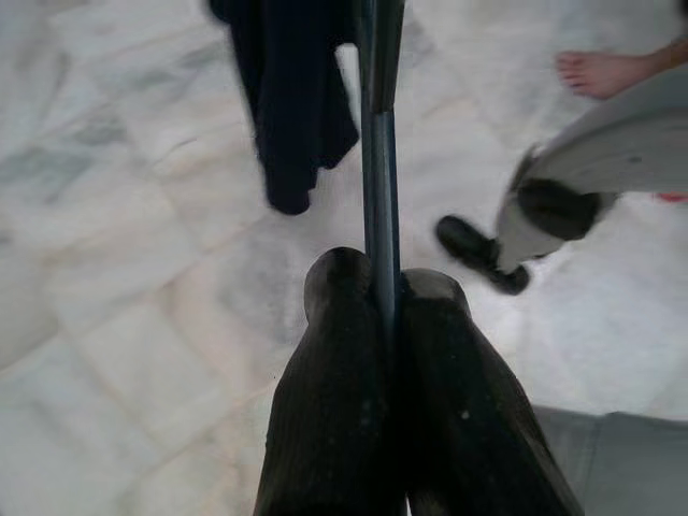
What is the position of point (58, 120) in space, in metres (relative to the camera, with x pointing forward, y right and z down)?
(0.816, -0.549, -0.260)

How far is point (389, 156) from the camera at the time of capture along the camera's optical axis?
84mm

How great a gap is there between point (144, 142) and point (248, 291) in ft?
1.147

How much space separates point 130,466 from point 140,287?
0.294 meters

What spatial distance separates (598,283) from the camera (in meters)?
0.774

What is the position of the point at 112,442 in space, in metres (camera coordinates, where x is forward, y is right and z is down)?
(0.712, -0.390, 0.304)

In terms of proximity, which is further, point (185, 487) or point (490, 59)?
point (490, 59)

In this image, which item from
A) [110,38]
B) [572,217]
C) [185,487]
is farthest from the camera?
[110,38]

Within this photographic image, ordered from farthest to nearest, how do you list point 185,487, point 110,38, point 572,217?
point 110,38 > point 185,487 > point 572,217

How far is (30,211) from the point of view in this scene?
79.3 cm

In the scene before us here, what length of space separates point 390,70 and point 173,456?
0.801 m

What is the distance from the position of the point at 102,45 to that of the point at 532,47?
0.855 m

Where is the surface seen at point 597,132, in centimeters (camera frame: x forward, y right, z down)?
(32.1, 18.5, -9.3)

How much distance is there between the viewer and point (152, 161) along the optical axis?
804 mm

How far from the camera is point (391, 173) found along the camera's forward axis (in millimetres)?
84

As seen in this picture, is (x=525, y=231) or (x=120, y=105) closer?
(x=525, y=231)

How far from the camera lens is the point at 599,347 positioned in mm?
753

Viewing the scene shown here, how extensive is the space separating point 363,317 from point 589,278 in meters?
0.825

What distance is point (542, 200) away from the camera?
0.400 m

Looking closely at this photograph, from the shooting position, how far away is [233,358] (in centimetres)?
74.6

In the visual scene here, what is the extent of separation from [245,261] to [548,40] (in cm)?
75.5

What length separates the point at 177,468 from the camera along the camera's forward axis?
28.47 inches

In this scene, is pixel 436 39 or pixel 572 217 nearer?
pixel 572 217
